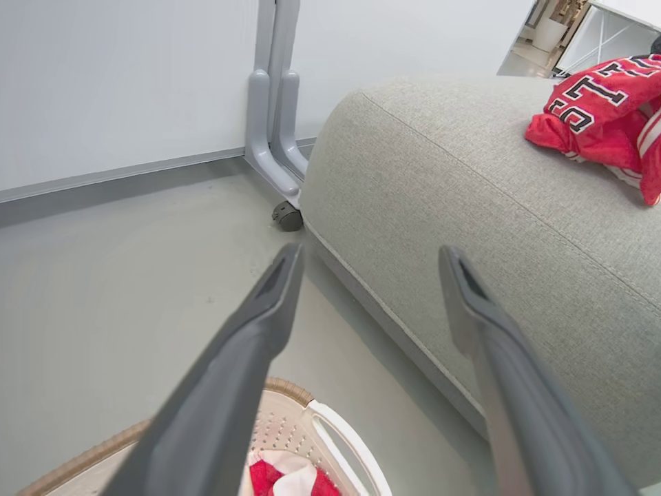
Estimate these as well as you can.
the surface at (174, 85) depth (mm) ... 522
the surface at (174, 85) ↔ the surface at (83, 368) distance (mm) ... 406
the surface at (471, 425) depth (mm) ... 444
distance camera to the surface at (633, 180) (mm) ... 299
the surface at (270, 229) depth (mm) ... 640
z offset the surface at (21, 379) from the surface at (590, 375) (mm) ... 126
viewer distance to the surface at (83, 368) (mm) ... 410
